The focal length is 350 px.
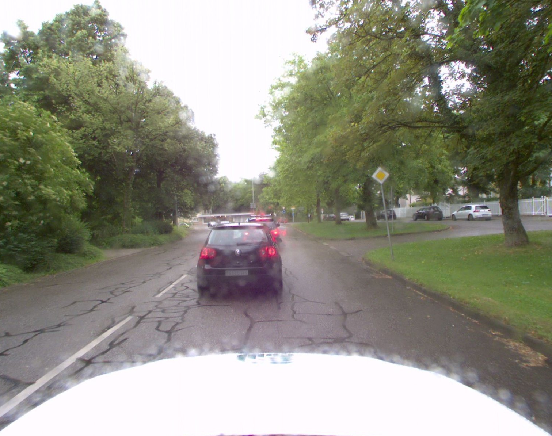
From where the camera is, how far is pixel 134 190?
26.9 m

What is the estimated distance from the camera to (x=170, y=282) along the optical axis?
8870 millimetres

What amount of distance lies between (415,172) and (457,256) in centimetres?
1340

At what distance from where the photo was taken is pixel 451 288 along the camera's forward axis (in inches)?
268

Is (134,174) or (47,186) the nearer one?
(47,186)

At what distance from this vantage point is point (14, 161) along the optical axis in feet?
34.3

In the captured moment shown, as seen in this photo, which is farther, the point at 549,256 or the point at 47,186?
the point at 47,186

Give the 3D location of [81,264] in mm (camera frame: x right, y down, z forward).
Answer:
(-7683, 1811, 13533)

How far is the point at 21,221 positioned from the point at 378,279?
10744 millimetres

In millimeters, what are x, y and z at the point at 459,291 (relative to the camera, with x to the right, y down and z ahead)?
(3262, 1293, 6504)

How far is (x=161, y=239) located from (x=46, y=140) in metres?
14.1

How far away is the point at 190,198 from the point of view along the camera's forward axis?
181 feet

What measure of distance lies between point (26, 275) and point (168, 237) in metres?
16.6

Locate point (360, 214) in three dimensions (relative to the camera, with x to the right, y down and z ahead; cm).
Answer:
(1815, -69, 7880)

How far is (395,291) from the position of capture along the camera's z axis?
24.5 feet

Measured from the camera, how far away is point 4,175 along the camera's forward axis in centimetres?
1071

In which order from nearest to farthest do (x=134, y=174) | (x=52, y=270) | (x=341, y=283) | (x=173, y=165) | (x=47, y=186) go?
(x=341, y=283) < (x=47, y=186) < (x=52, y=270) < (x=134, y=174) < (x=173, y=165)

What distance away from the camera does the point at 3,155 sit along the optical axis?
10.4 meters

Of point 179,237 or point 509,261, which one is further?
point 179,237

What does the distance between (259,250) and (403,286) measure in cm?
345

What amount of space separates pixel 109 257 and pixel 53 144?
6776 millimetres

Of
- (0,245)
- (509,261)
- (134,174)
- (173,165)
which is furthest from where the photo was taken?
(173,165)

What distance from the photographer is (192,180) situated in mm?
32182
